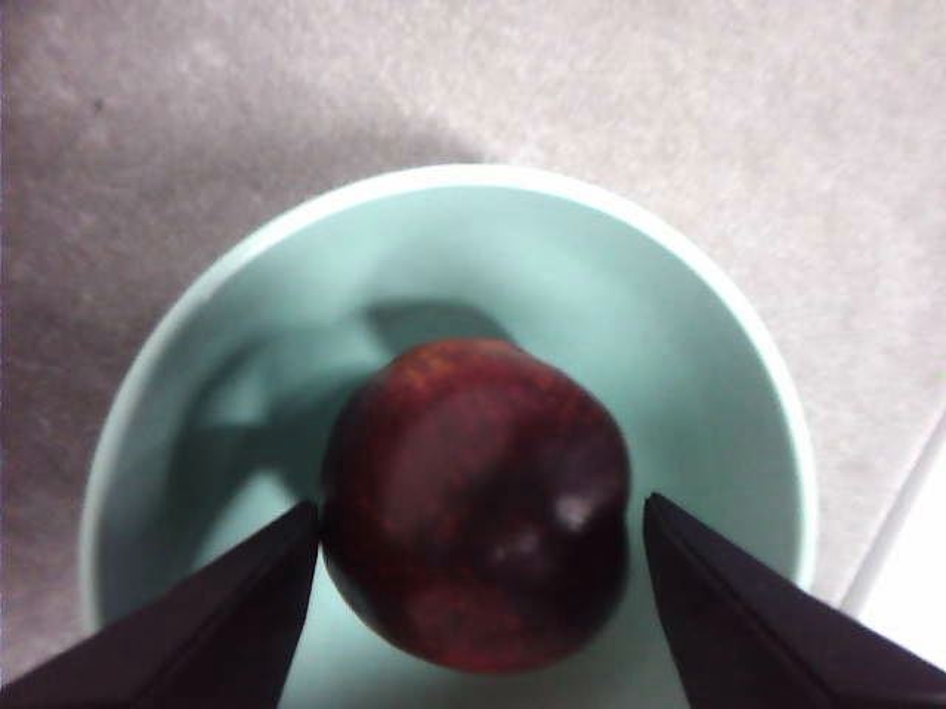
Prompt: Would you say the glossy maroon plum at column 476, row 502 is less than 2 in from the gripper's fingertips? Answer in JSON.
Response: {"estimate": true}

